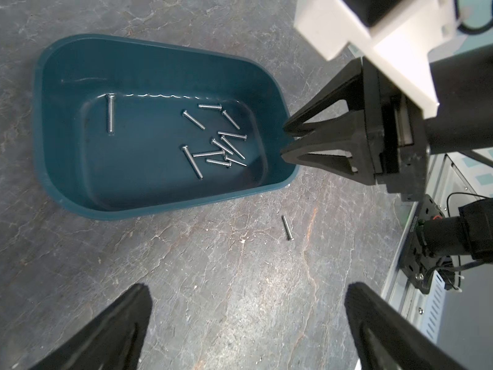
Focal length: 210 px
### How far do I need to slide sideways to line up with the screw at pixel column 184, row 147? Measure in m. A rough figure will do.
left 0.07 m

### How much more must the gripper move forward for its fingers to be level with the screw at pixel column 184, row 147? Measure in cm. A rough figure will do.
roughly 18 cm

